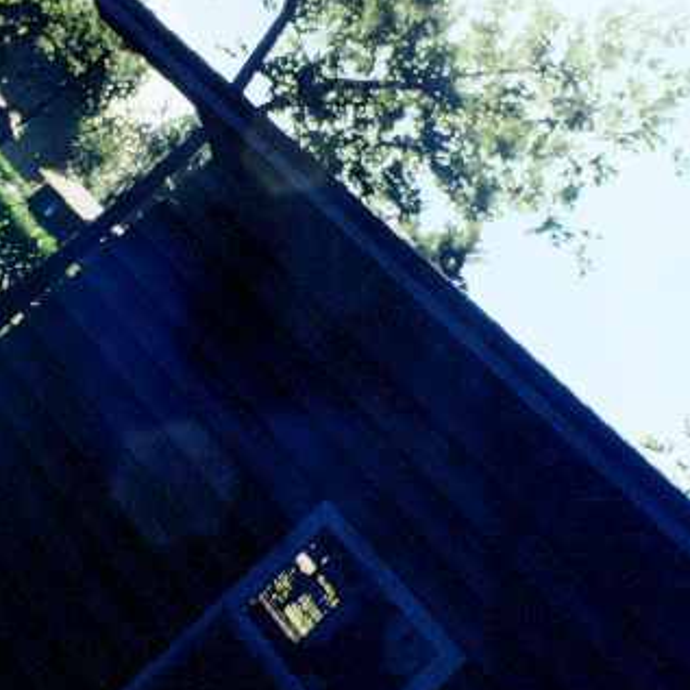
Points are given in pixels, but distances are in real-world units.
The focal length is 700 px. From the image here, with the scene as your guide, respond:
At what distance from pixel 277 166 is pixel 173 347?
5.02 feet

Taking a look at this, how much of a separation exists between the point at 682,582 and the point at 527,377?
1.37 m

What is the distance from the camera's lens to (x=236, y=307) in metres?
4.23

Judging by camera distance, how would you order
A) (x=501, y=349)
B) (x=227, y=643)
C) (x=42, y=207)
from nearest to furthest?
1. (x=501, y=349)
2. (x=227, y=643)
3. (x=42, y=207)

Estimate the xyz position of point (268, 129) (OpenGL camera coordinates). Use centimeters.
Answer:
(-35, 99, -308)

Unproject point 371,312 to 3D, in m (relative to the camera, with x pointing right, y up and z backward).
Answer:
(0.13, 0.21, -4.23)

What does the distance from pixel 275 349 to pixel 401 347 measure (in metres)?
0.74

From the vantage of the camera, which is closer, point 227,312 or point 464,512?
point 464,512

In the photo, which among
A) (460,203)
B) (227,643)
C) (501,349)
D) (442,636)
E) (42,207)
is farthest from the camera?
(42,207)

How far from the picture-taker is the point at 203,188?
174 inches

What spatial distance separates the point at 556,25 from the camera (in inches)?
903

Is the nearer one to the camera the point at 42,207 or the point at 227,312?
the point at 227,312

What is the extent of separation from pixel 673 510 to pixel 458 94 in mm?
18861

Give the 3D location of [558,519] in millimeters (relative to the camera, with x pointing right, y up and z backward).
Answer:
(1085, -893, -3964)

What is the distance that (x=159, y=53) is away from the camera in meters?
3.26

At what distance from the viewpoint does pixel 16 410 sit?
405 cm

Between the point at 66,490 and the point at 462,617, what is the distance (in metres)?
2.27

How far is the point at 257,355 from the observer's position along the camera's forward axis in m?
4.16

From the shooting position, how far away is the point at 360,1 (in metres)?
21.8

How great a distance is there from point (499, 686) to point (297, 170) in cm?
273

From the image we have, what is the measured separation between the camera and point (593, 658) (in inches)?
150

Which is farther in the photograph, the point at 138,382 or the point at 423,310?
the point at 138,382

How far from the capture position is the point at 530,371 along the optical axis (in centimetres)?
284
